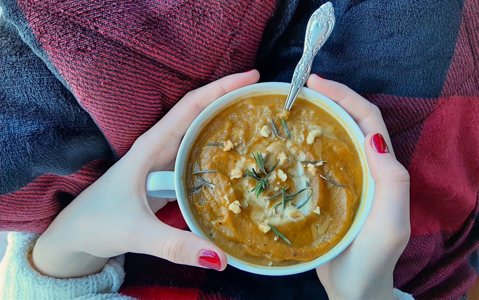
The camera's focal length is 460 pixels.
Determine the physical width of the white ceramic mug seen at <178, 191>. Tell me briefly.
It's about 123 millimetres across.
